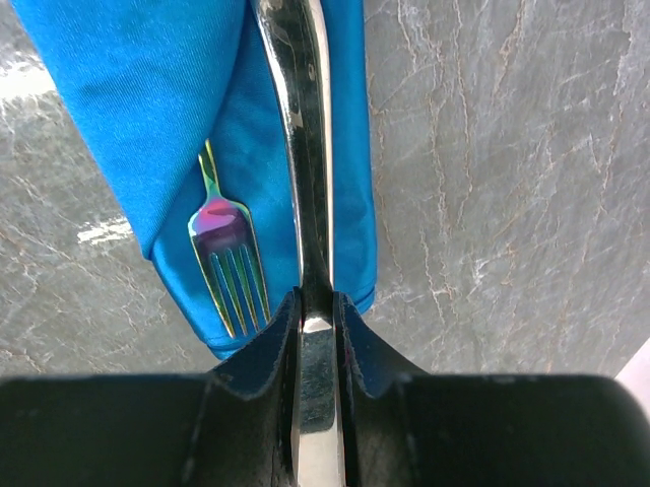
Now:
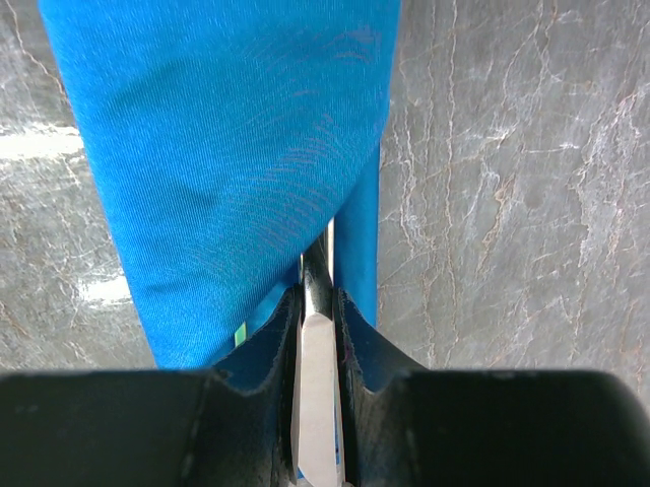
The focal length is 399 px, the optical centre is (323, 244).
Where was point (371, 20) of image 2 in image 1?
out of view
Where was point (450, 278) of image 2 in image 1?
[461, 104]
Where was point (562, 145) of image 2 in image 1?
out of view
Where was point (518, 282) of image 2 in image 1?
[541, 114]
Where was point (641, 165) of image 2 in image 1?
out of view
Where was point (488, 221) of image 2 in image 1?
[506, 21]
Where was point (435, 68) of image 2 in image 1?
out of view
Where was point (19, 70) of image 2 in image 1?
out of view
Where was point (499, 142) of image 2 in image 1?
out of view
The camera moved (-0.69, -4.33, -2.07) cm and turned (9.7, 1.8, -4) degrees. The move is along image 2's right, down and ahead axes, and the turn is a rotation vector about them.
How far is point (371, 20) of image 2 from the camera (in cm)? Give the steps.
In image 1: out of view, so can't triangulate
Depth ≈ 10.8 cm
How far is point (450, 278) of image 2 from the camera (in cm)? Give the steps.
In image 1: (461, 104)
Lens distortion: small
With the camera's turn undone = (461, 104) rotated by (-9.7, -1.8, 4) degrees = (448, 186)
Disparity in y = 186 − 278 = -92 px
Pixels from centre = 186 − 244 = -58 px
Depth = (focal length × move down − pixels from centre × move ahead) ÷ disparity = (399 × (-4.33) − (-58) × (-2.07)) ÷ (-92) = (-1727.67 − 120.06) ÷ (-92) = -1847.73 ÷ (-92) = 20.1 cm
